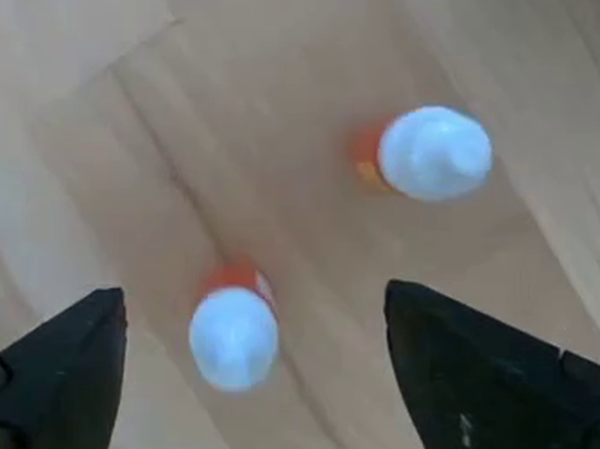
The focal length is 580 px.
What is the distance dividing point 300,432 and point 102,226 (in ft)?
0.240

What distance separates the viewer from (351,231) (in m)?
0.149

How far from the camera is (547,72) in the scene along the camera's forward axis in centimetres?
15.0

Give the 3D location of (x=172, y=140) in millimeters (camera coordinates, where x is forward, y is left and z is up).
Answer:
(142, 32, 21)

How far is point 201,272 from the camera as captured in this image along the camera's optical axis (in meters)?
0.146

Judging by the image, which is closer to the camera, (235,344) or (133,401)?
(235,344)

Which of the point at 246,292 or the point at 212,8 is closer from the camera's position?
the point at 246,292

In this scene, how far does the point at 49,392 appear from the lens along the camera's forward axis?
0.210 feet

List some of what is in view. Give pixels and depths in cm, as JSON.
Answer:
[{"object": "orange bottle", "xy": [233, 333], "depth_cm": 10.6}]

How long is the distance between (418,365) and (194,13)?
96 mm

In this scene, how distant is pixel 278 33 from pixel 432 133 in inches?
2.22

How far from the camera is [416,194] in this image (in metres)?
0.114

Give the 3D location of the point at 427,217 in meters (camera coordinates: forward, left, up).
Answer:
(0.151, -0.030, 0.002)

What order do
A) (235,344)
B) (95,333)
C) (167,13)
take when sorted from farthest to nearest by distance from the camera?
(167,13) > (235,344) > (95,333)

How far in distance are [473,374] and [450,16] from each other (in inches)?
3.73

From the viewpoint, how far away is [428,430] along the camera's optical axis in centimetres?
9.8

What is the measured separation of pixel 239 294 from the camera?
0.385ft

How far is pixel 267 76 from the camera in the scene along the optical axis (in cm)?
14.3
